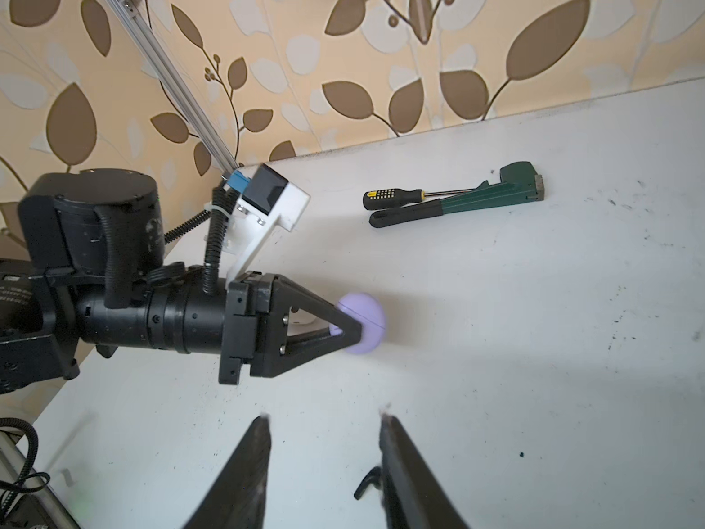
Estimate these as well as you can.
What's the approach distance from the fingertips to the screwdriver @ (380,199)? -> 0.397 m in the pointing direction.
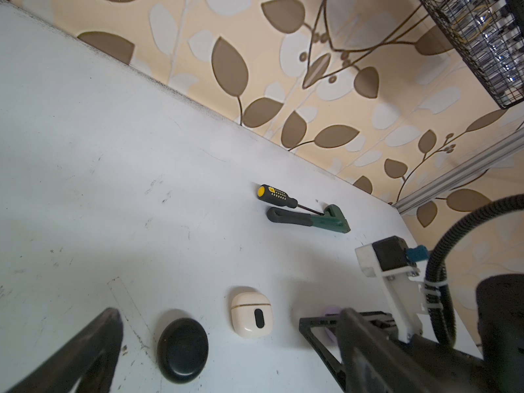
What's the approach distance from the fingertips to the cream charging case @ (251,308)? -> 0.111 m in the pointing direction.
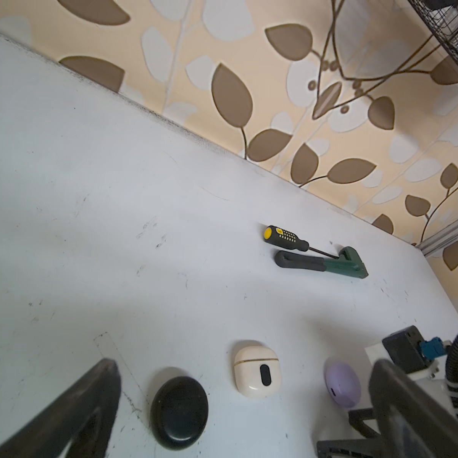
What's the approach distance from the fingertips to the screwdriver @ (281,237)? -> 0.301 m in the pointing direction.
